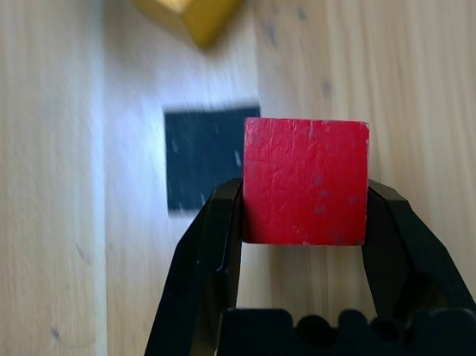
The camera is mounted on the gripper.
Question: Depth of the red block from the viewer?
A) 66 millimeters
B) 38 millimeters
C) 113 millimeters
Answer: C) 113 millimeters

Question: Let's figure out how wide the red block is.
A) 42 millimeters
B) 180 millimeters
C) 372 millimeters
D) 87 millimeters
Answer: A) 42 millimeters

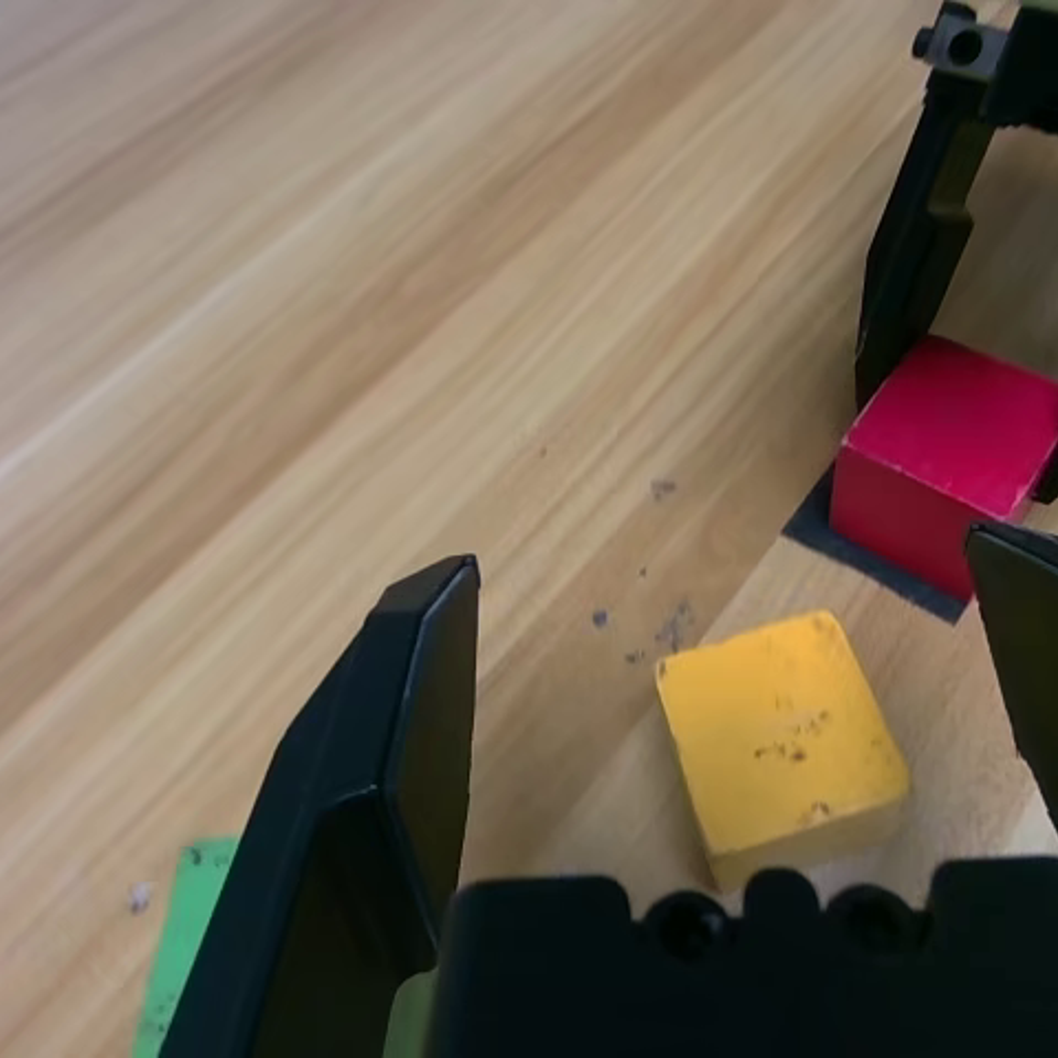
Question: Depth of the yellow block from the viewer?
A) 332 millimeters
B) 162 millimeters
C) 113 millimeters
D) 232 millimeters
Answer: B) 162 millimeters

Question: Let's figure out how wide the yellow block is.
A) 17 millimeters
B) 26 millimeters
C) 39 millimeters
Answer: C) 39 millimeters

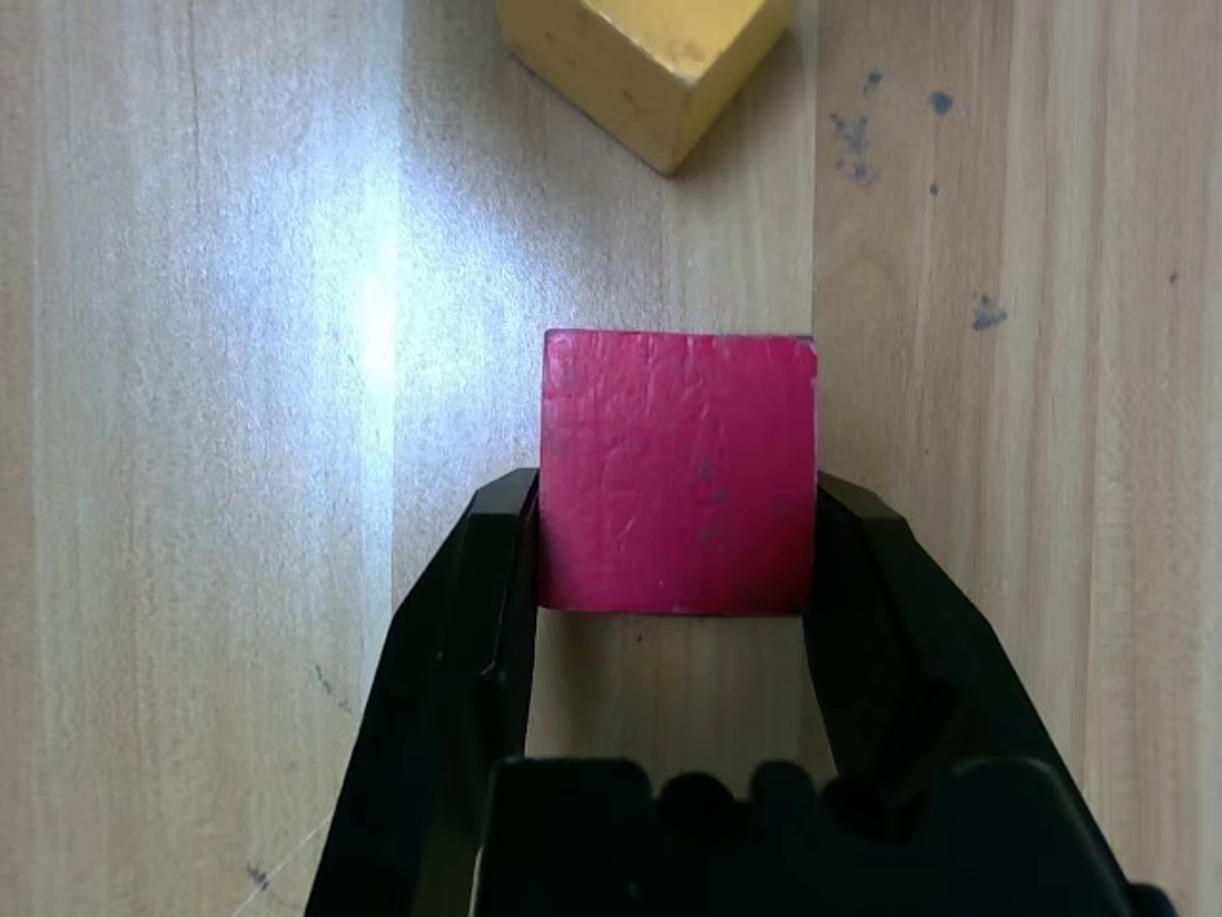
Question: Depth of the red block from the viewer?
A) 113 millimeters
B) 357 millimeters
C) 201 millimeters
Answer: A) 113 millimeters

